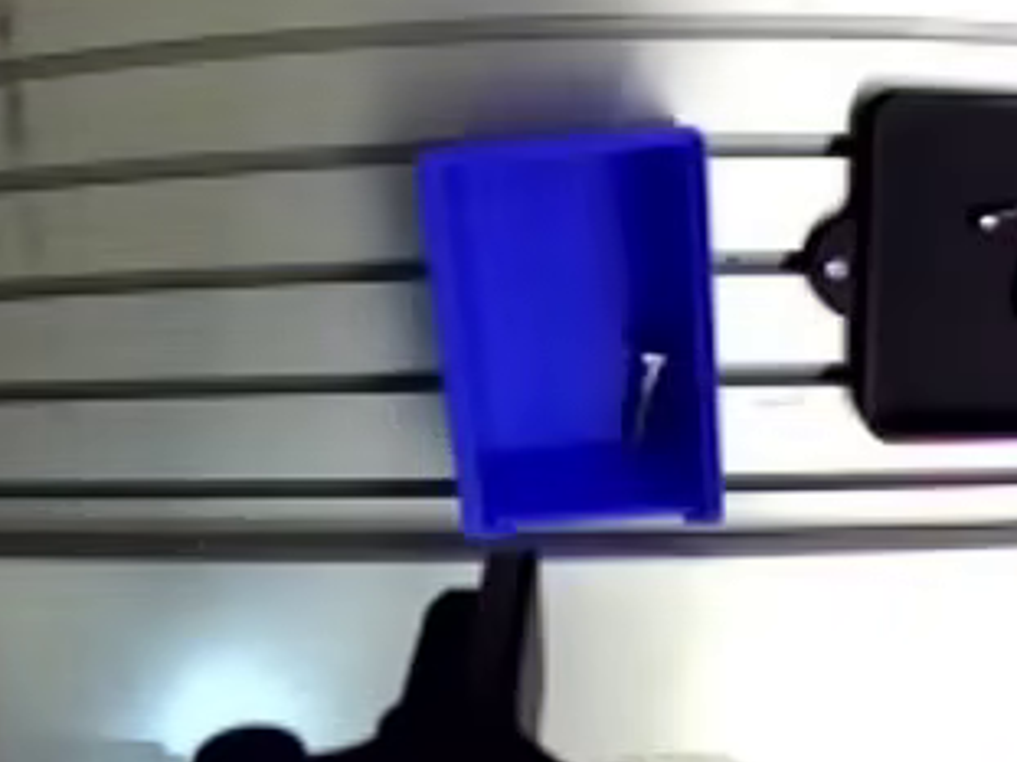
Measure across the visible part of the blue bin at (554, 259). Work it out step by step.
Physical size ~ 10.4 cm
Opposite edges: (435, 346), (715, 320)
Apparent size = sqrt((715 - 435)**2 + (346 - 320)**2) = 281 px
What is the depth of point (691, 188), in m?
0.450
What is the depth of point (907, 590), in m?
0.568
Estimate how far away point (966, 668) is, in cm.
58.4
